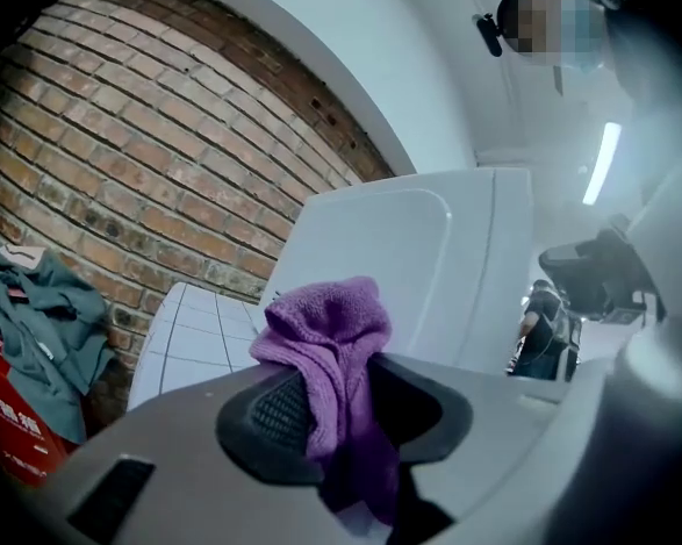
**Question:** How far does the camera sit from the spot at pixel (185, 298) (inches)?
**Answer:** It's roughly 9.7 inches from the lens.

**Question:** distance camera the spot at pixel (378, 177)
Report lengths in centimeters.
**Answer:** It's about 68.2 centimeters away.

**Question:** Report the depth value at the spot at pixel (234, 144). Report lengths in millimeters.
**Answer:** That's 324 millimeters.

